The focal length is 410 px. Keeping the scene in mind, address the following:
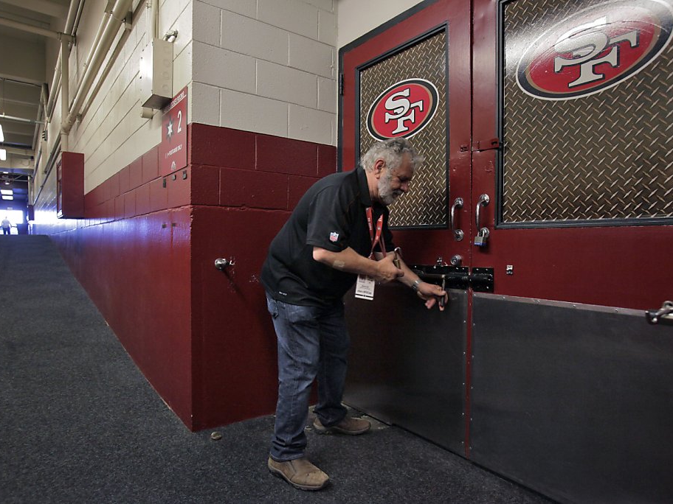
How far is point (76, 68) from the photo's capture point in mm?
5139

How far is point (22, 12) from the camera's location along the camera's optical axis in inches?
238

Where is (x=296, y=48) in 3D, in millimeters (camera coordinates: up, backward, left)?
(1171, -2332, 231)

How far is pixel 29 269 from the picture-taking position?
17.1 feet

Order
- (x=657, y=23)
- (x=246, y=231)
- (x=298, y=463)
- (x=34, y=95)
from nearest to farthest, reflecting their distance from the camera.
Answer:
(x=657, y=23) < (x=298, y=463) < (x=246, y=231) < (x=34, y=95)

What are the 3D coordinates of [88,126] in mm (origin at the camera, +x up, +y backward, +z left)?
(1461, -4701, 2875)

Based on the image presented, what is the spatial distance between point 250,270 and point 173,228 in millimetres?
471

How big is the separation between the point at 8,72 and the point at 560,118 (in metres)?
9.42

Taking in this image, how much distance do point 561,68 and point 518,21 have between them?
0.30 m

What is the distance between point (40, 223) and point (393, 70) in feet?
39.0

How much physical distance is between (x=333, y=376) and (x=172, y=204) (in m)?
1.24

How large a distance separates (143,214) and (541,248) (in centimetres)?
234

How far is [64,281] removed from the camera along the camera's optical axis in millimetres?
4847

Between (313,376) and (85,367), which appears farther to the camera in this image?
(85,367)

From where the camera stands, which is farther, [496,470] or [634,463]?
[496,470]

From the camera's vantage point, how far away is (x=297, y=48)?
2.33 m

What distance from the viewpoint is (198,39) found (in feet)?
6.49

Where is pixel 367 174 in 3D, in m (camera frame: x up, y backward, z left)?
(0.34, -1.75, -0.13)

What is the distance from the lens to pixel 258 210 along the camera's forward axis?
2.19m

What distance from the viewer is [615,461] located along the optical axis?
134 cm

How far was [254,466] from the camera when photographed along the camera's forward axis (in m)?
1.76

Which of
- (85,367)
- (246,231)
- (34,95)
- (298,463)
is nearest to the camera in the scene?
(298,463)

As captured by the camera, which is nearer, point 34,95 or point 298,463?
point 298,463
